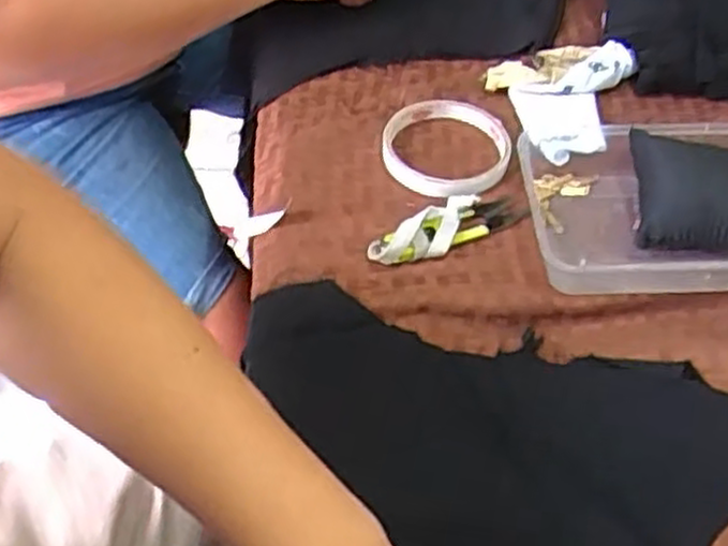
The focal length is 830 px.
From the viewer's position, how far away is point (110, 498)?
51.0cm

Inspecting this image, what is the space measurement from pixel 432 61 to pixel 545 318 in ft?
0.751

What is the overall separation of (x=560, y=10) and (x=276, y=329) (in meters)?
0.377

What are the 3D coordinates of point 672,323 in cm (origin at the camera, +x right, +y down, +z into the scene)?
(18.4, 3.0, 48.6)

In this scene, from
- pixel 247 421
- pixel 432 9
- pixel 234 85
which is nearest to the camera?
pixel 247 421

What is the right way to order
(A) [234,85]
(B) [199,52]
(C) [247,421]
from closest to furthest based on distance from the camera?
(C) [247,421]
(B) [199,52]
(A) [234,85]

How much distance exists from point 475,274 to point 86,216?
0.224 meters

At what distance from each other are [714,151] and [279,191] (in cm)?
27.4

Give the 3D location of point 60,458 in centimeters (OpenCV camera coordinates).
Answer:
(-18.4, 11.2, 51.6)

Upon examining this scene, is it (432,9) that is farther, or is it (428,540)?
(432,9)

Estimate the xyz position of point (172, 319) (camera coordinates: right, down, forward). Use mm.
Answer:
(-82, 19, 357)

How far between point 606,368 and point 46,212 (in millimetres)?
301

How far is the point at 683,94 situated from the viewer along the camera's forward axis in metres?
0.593

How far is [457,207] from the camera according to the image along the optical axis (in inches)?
20.08

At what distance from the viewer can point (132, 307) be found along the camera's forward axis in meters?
0.351

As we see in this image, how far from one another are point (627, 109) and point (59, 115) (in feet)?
1.575

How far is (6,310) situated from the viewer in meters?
0.350

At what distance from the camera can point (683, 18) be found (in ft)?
1.868

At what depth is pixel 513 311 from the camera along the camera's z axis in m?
0.478

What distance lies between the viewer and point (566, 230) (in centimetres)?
51.4

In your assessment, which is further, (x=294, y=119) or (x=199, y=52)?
(x=199, y=52)

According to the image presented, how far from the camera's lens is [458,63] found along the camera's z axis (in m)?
0.610

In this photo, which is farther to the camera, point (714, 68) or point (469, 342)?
point (714, 68)
